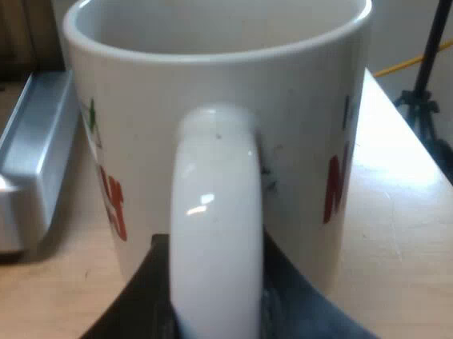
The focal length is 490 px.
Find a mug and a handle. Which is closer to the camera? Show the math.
Mug: pixel (221, 75), depth ~ 10.7 cm
Handle: pixel (217, 219), depth ~ 8.7 cm
Compare the depths: 8.7 < 10.7
Closer: handle
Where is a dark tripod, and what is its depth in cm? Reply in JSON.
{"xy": [424, 73], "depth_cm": 107.2}
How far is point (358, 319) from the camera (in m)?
0.250
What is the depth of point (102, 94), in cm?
11.8
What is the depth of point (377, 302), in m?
0.258
